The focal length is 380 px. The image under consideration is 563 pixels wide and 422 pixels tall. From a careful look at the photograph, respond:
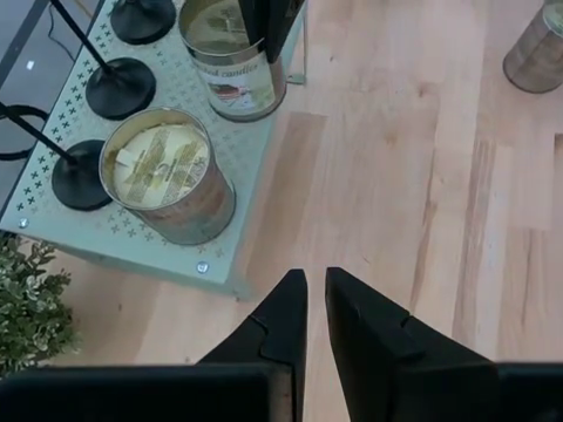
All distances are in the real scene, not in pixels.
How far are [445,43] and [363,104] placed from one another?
0.16m

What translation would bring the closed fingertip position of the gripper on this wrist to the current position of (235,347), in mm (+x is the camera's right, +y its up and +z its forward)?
(-16, -3, -47)

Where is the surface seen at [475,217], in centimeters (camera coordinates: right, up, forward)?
(23.1, -0.8, 45.4)

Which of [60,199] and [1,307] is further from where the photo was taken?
[60,199]

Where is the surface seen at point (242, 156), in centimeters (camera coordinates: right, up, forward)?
(-3.5, 4.9, 34.1)

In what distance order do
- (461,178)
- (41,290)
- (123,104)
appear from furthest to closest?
1. (461,178)
2. (123,104)
3. (41,290)

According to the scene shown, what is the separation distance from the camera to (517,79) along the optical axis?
502 mm

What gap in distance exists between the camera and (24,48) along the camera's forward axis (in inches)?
68.13

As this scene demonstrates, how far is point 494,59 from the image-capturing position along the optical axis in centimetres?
52.8

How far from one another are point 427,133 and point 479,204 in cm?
11.1

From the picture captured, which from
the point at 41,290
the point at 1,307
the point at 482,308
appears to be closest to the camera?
the point at 1,307

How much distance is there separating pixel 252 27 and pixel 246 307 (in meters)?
0.29

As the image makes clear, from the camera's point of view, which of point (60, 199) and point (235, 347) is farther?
point (60, 199)

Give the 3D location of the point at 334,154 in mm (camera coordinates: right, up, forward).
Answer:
(68, 73, 491)

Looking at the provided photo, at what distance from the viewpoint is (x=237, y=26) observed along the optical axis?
0.28 meters

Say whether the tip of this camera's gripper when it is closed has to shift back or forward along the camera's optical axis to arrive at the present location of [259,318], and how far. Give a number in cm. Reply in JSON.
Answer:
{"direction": "back", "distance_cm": 3.5}

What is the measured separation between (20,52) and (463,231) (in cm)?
205.5

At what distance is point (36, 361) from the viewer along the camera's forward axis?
0.30m

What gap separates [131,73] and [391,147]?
316 mm

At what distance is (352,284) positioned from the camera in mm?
92

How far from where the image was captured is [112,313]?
439 mm

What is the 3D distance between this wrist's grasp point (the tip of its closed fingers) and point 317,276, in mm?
337

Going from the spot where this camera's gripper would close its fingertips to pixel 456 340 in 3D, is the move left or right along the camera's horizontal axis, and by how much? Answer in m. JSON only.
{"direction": "right", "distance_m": 0.181}

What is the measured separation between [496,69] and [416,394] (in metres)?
0.59

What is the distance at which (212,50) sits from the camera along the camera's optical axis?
272 millimetres

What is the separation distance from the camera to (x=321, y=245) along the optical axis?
1.482ft

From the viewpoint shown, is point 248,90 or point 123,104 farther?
point 123,104
